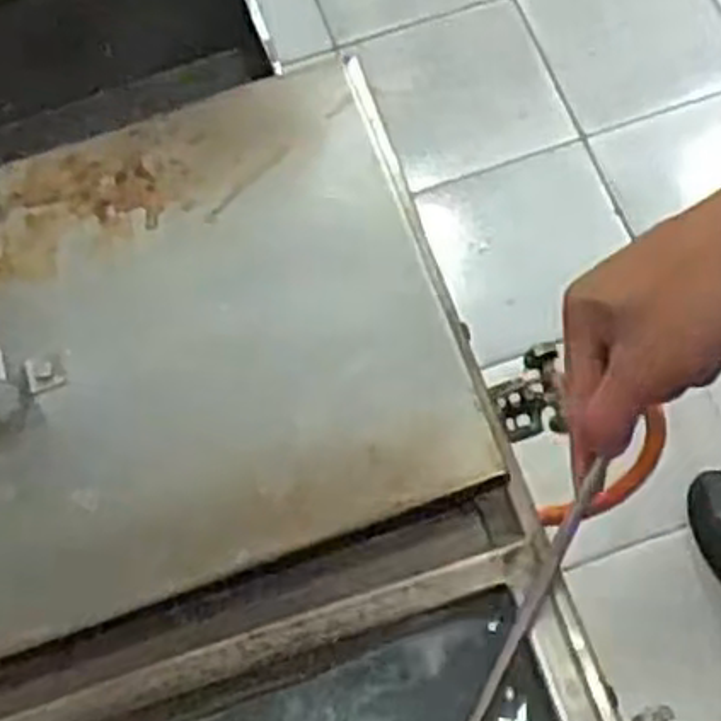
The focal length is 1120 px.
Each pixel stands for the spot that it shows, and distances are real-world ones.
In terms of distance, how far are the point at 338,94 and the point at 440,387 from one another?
0.216m

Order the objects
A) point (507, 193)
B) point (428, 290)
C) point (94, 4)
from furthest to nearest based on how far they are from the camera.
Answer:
point (507, 193), point (94, 4), point (428, 290)

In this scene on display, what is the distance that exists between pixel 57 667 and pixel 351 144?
0.351 m

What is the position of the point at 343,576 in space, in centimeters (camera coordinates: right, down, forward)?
(-0.9, 11.8, 61.7)

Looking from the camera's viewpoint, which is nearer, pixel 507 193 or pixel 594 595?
pixel 594 595

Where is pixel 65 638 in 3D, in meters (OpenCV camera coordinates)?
(-0.156, 0.148, 0.617)

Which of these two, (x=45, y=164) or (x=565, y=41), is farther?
(x=565, y=41)

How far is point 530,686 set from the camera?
56.6 cm

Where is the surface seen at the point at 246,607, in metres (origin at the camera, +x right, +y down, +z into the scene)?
(-0.061, 0.133, 0.616)

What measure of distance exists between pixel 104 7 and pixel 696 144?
3.521ft

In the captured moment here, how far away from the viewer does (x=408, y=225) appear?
27.46 inches

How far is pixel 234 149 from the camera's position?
706 millimetres

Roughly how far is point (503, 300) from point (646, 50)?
55.2 centimetres

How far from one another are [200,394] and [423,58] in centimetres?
124.5

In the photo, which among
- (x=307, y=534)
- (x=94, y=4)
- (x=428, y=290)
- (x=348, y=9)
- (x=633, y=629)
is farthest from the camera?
(x=348, y=9)

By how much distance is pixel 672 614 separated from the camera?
4.668ft

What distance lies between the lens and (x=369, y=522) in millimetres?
610

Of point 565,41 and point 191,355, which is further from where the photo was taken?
point 565,41

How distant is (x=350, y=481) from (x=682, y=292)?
0.233m

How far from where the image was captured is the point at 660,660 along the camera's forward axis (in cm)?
139.5

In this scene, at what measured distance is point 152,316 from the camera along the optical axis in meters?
0.676

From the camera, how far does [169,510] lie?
2.067 ft

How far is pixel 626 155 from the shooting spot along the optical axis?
5.488ft
